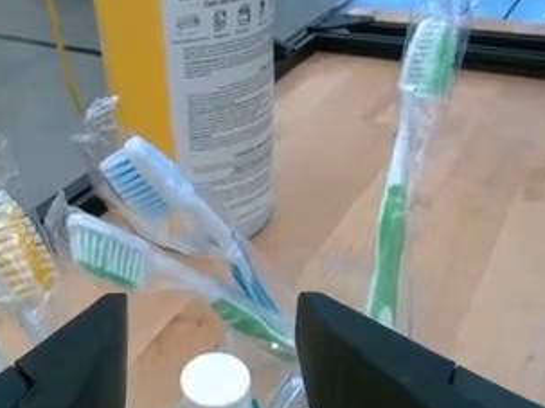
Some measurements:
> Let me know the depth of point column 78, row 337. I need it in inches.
about 3.2 in
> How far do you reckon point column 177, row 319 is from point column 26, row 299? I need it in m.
about 0.212 m
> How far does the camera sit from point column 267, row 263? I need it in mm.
about 384 mm
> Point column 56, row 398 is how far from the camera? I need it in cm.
about 6.3 cm
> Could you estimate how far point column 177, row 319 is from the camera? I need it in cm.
about 33.9 cm
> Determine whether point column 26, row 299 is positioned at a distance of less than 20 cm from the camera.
yes
